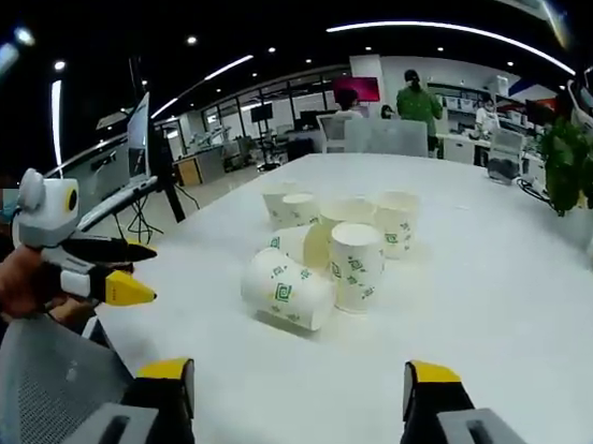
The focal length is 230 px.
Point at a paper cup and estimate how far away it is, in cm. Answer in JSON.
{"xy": [286, 290], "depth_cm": 22.1}
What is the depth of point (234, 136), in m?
5.024
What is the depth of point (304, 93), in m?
4.299
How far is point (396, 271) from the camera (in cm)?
29.3
